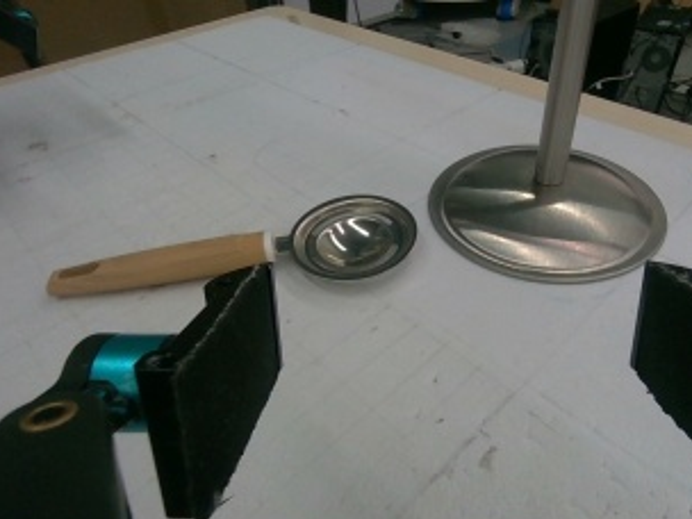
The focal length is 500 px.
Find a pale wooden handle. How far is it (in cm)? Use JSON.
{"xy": [201, 258], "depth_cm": 26.7}
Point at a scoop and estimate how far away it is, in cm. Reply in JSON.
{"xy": [349, 240], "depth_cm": 28.7}
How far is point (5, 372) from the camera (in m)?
0.23
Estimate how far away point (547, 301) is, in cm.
25.6
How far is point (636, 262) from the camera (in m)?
0.27
